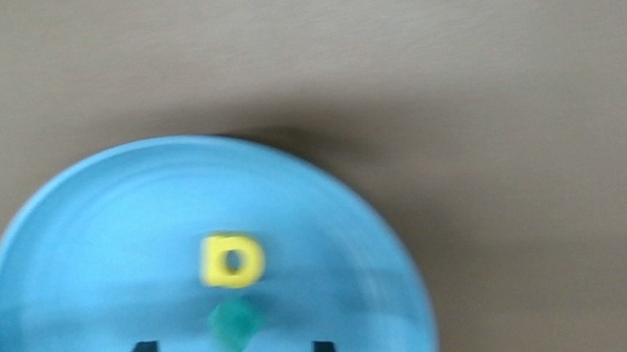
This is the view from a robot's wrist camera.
Considering the location of the blue plate at [97, 260], what displacement along the camera's left/right, up/down and forward/back would the yellow letter at [218, 246] need to reach it? Report lengths in m. 0.057 m left, 0.008 m down, 0.012 m forward
is the yellow letter too wide for a gripper opening of 0.01 m? (Y/N) Y
